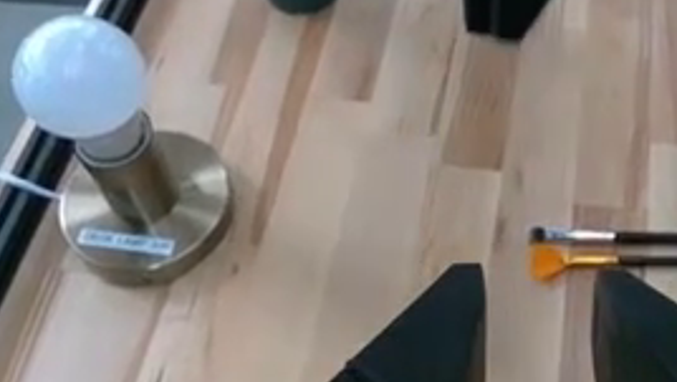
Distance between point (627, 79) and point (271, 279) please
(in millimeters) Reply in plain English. Going straight from point (627, 79) to point (271, 279) covers 258 millimeters.
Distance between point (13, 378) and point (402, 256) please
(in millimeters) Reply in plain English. Going straight from point (13, 378) to point (402, 256) covers 219 millimeters.
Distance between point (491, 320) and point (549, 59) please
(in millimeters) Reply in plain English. Going straight from point (491, 320) to point (549, 59) covers 192 millimeters.
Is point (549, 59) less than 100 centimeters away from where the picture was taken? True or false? true
